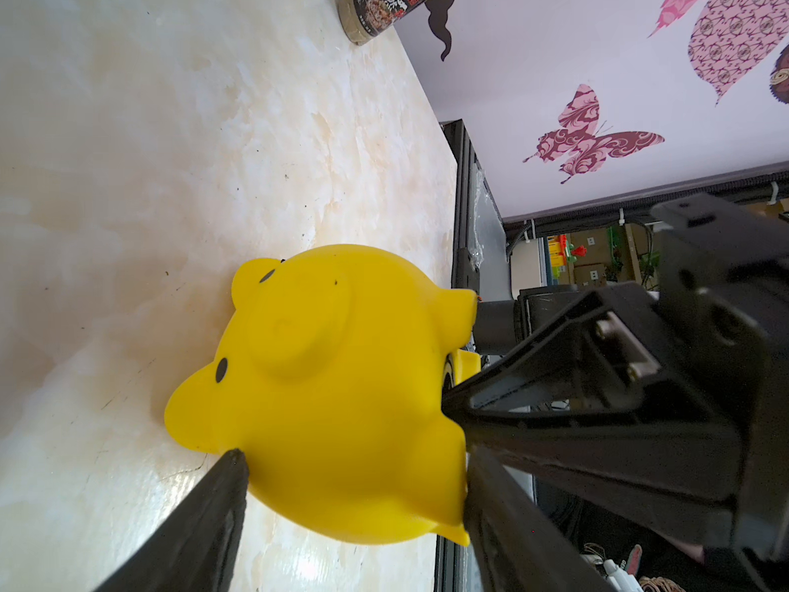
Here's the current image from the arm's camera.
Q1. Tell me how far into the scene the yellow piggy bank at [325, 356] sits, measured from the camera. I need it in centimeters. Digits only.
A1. 10.3

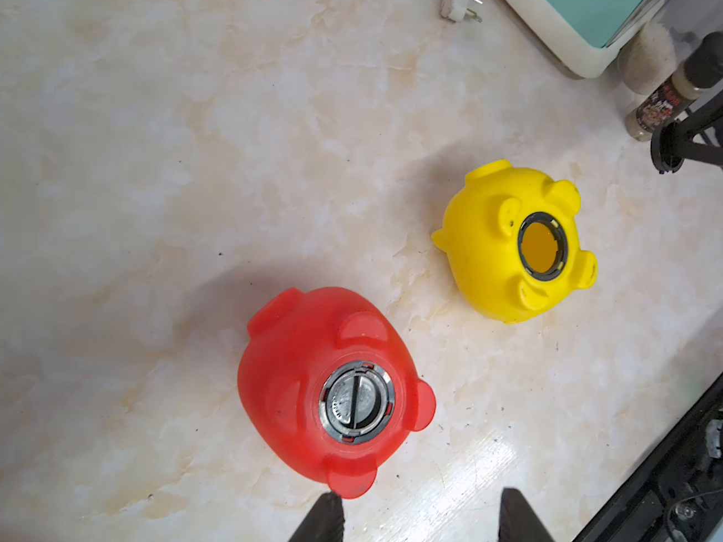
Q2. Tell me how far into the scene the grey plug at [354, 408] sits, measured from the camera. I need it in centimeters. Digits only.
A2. 21.6

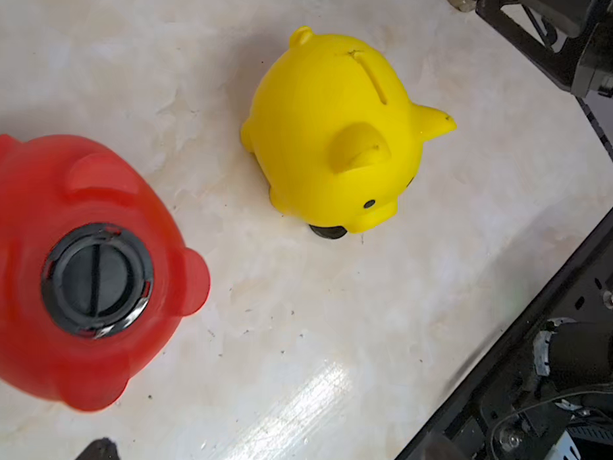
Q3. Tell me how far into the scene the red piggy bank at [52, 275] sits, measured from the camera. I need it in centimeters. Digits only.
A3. 17.4

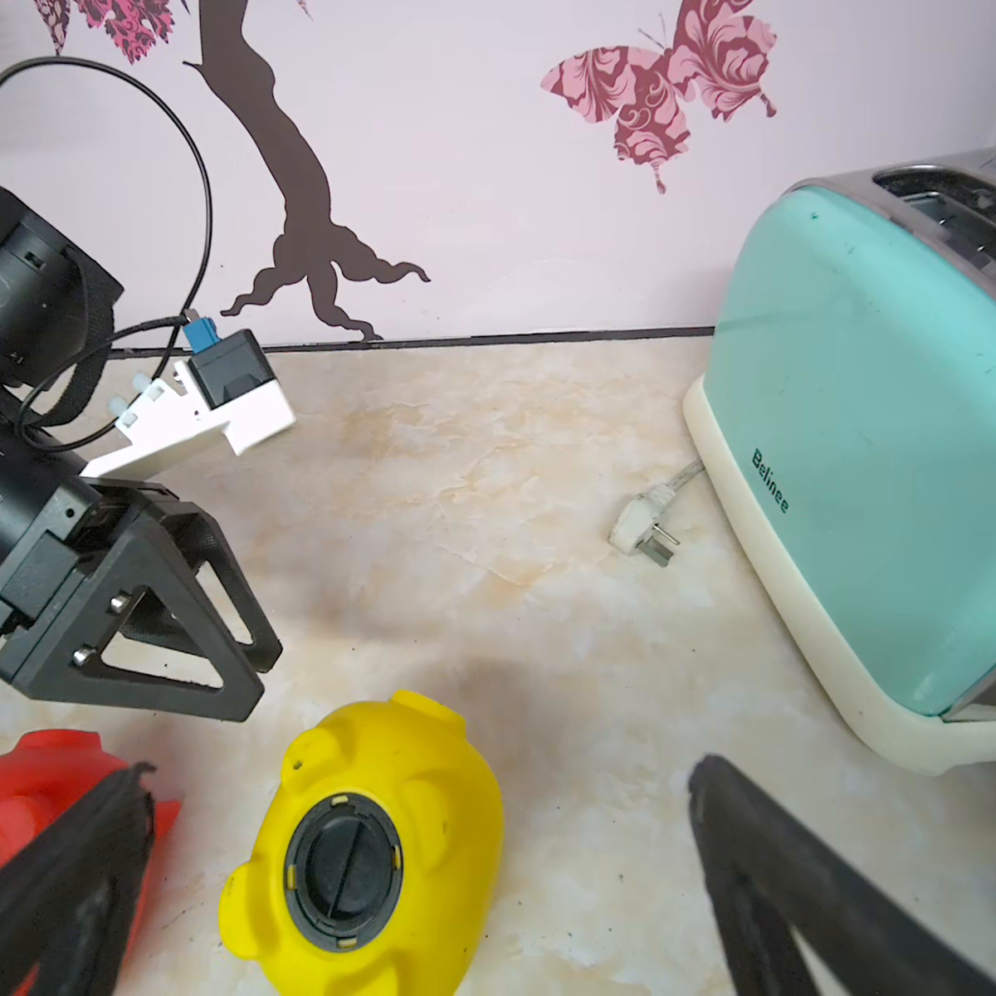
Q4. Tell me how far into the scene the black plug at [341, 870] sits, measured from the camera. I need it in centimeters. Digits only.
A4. 21.0

